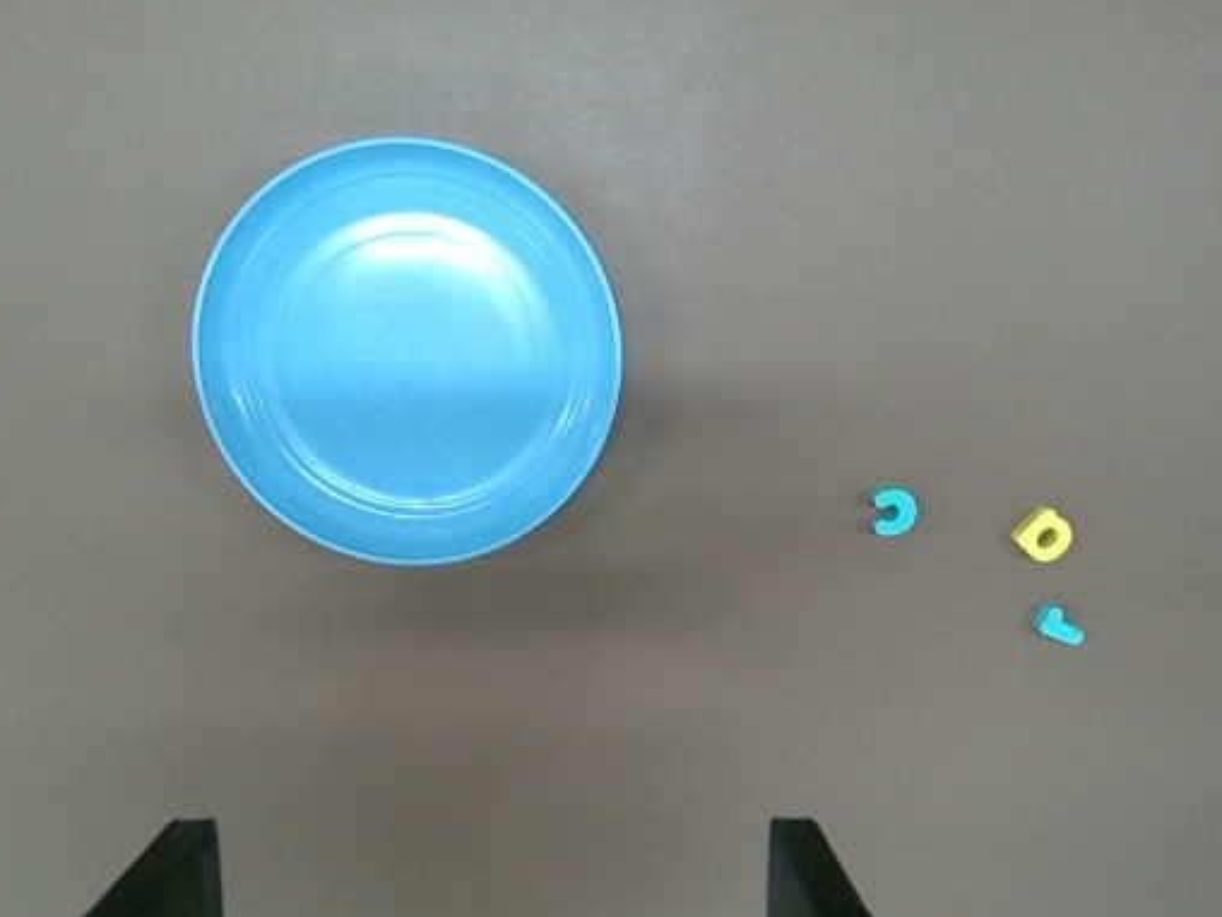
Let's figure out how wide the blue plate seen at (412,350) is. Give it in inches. 7.8 inches.
